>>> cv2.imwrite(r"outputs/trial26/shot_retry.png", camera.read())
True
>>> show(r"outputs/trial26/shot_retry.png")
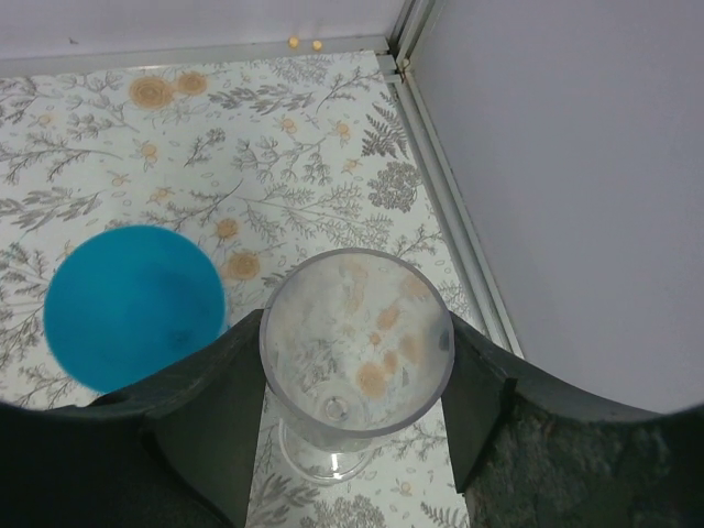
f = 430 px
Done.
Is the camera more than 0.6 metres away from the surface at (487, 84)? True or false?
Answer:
False
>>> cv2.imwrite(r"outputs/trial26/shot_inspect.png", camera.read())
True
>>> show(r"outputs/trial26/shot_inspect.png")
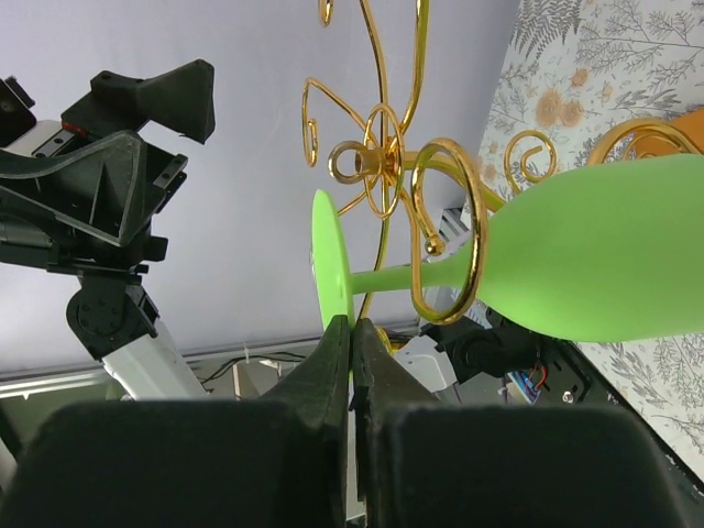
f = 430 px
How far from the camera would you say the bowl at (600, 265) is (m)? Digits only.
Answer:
0.151
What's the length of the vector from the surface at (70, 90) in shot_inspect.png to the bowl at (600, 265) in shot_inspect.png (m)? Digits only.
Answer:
0.626
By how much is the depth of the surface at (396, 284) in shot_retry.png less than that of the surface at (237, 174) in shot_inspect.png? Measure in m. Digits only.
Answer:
0.513
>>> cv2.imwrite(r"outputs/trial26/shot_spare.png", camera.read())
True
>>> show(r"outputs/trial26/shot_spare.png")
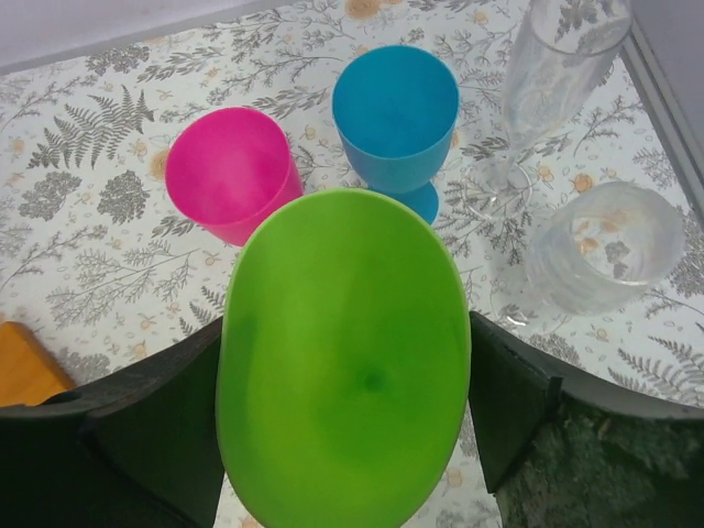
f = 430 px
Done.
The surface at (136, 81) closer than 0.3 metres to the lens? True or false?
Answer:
False
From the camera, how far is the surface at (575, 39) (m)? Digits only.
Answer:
0.233
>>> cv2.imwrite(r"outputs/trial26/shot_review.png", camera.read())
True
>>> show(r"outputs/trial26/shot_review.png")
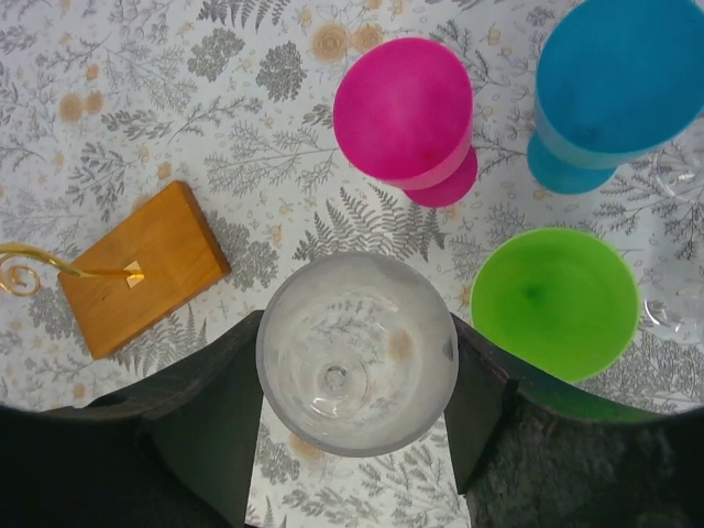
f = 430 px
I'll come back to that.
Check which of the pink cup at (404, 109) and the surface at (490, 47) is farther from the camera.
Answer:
surface at (490, 47)
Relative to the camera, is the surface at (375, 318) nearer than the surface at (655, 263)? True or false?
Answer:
True
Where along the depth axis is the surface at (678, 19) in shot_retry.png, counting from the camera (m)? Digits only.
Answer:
0.262
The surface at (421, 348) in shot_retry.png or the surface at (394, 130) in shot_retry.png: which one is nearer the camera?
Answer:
surface at (421, 348) in shot_retry.png
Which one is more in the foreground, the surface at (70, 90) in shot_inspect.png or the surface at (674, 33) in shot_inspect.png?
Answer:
surface at (674, 33) in shot_inspect.png
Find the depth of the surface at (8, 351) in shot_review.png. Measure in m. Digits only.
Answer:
0.590
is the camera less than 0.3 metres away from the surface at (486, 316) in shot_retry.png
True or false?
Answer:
False
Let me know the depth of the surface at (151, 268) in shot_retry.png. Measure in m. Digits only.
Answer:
0.226
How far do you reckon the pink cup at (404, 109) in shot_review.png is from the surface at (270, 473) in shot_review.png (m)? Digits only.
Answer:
0.393
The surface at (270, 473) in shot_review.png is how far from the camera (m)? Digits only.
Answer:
0.466
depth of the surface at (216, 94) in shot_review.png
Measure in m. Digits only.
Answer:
0.482
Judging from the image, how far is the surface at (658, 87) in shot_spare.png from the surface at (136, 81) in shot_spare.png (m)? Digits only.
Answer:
0.581
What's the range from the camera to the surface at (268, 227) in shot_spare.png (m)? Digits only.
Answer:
0.127
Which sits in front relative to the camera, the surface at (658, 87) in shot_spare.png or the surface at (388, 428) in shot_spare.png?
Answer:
surface at (388, 428) in shot_spare.png
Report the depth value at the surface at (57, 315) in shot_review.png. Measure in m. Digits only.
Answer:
0.560
